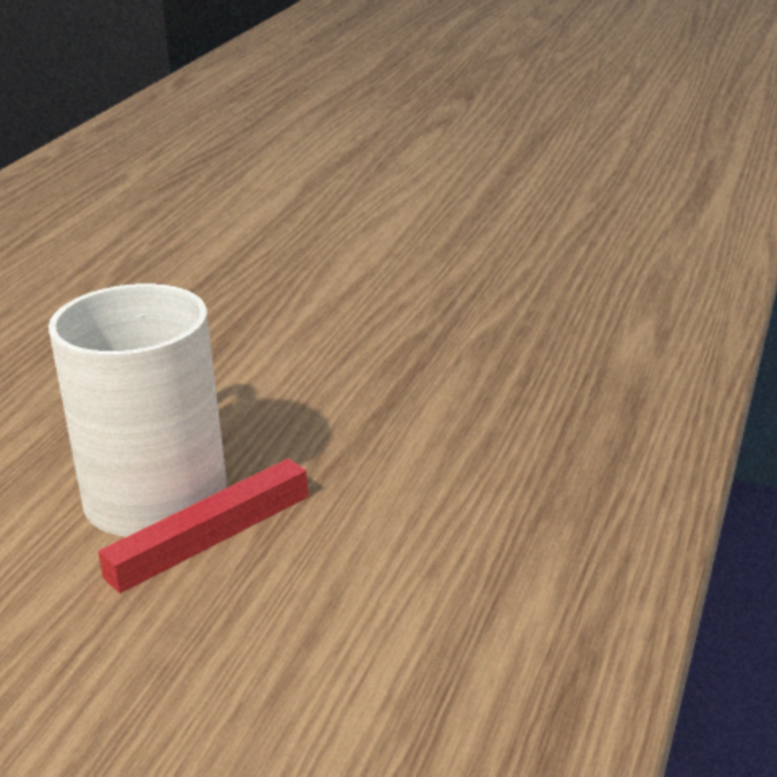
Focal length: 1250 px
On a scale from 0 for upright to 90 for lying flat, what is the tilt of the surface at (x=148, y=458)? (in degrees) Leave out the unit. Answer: 0
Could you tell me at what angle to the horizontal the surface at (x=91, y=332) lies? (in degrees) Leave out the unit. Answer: 90
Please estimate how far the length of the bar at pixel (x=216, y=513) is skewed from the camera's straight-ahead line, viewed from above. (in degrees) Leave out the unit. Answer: 50
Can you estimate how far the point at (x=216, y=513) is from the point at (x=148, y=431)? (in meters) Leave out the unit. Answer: 0.05
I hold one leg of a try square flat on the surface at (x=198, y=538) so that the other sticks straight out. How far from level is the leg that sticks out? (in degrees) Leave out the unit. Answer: 0
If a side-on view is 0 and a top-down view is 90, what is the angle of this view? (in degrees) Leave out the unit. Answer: 30
